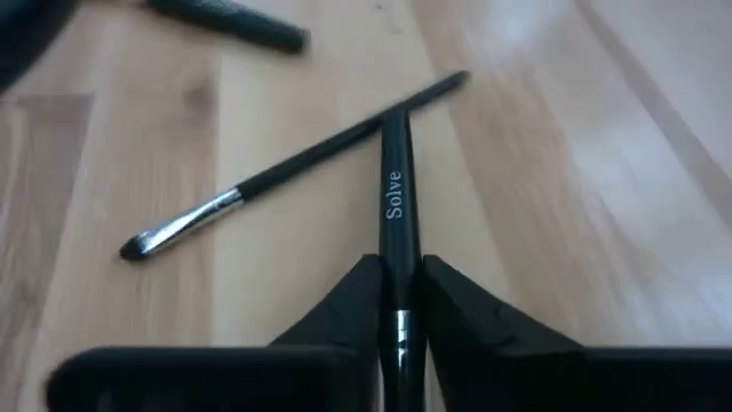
**Question:** Using depth, how far is the handle at (395,212) from the surface at (543,246) in centimetres? Leave out the unit.
**Answer:** 5.5

**Question:** I want the one farther from the camera, the silver ferrule at (204,214) or the surface at (212,72).
**Answer:** surface at (212,72)

**Question:** please estimate depth for the surface at (201,172)
Report lengths in centimetres. Leave out the unit.
**Answer:** 12.3

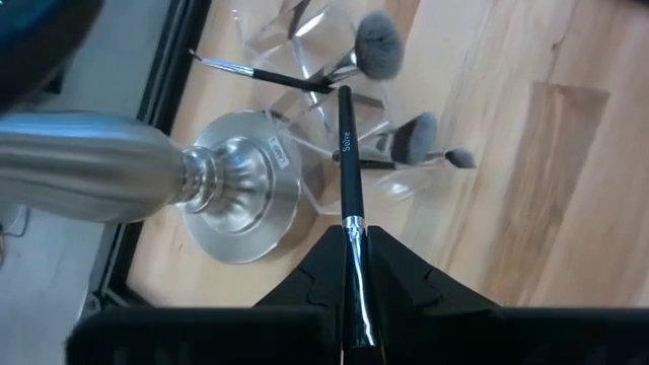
**Question:** Using depth, how far is the surface at (231,142) from the surface at (178,184) in centimetres? Leave out the unit.
**Answer:** 6.9

**Question:** I want the one farther from the camera, the surface at (178,184) or the surface at (231,142).
**Answer:** surface at (231,142)

**Question:** please estimate depth for the surface at (129,89)
Report lengths in centimetres. Leave out the unit.
**Answer:** 195.8

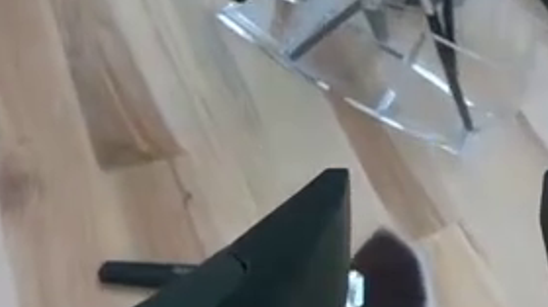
**Question:** Using depth, how far is the cup at (347,47) from the surface at (108,208) in centimetres? Leave out the unit.
**Answer:** 17.7

**Question:** I want the one farther from the camera, the surface at (175,229) or the cup at (347,47).
**Answer:** cup at (347,47)

**Question:** please estimate depth for the surface at (47,263)
Report lengths in centimetres. Leave out the unit.
**Answer:** 29.8

